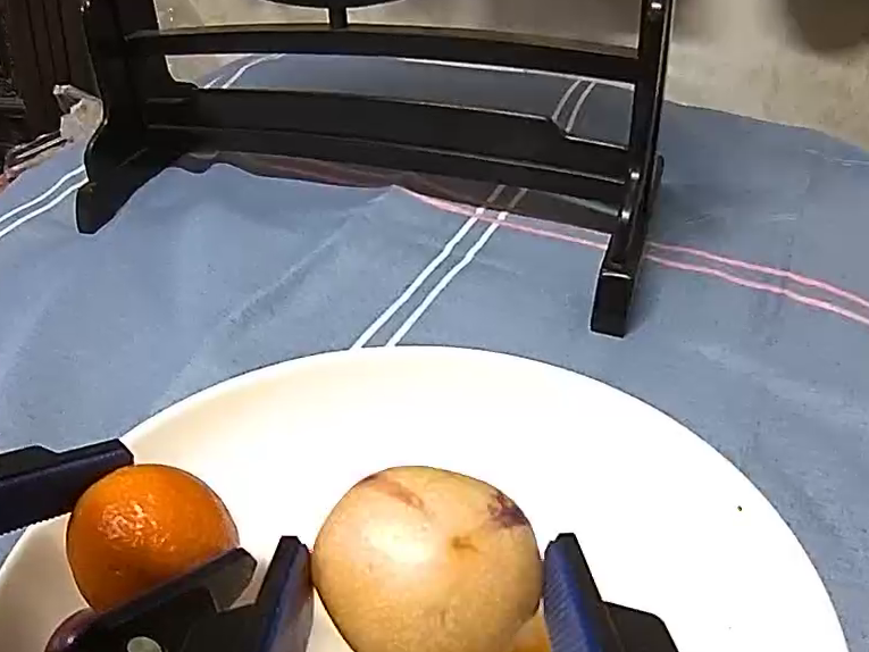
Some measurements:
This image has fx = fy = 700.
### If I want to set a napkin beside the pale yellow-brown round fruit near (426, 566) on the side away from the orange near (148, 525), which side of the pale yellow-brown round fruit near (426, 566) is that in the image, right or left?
right

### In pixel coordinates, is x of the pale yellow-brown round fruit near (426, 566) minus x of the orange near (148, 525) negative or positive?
positive

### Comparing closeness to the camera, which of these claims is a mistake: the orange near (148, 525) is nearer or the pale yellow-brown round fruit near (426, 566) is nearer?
the orange is nearer

